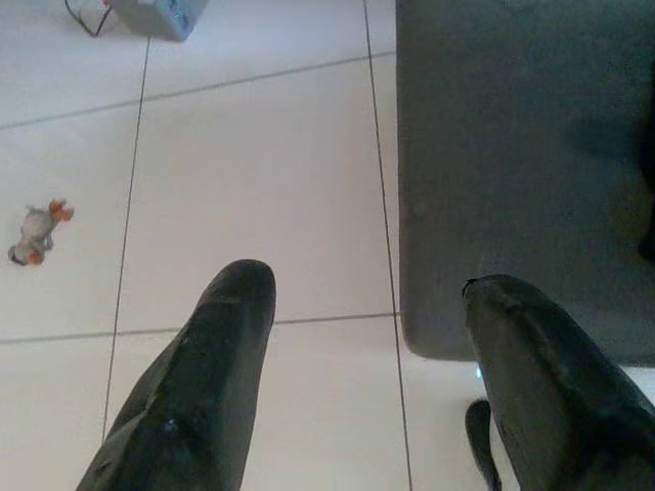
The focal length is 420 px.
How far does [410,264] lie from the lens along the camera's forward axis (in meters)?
0.409

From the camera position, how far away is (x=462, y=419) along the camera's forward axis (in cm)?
68.5

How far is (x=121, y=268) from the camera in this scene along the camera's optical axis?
3.003 feet

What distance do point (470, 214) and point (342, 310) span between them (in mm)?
436

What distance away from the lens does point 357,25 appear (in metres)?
0.965

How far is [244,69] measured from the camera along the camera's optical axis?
0.999m

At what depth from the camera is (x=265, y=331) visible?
0.304ft

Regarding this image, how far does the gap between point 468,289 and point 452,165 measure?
1.116 ft

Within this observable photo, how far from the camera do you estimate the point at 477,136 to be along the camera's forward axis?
41.3 centimetres

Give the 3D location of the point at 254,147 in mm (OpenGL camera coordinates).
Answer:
(-162, 219, -926)

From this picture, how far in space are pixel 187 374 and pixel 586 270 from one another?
385 millimetres

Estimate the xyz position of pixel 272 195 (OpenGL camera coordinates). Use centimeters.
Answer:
(-11.5, 10.5, -88.4)

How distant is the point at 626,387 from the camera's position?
60mm

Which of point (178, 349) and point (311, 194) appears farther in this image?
point (311, 194)

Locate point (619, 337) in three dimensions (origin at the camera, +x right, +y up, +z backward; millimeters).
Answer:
(254, -79, -350)

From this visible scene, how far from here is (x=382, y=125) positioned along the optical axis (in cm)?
87.7

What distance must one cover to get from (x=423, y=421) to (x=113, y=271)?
0.721m

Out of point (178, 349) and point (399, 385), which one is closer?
point (178, 349)

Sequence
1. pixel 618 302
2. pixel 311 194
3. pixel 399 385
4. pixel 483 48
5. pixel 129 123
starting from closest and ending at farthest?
1. pixel 618 302
2. pixel 483 48
3. pixel 399 385
4. pixel 311 194
5. pixel 129 123

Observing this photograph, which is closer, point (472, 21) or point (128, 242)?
point (472, 21)

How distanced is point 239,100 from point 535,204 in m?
0.778

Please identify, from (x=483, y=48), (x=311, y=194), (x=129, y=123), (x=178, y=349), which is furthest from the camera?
(x=129, y=123)

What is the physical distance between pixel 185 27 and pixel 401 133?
866mm
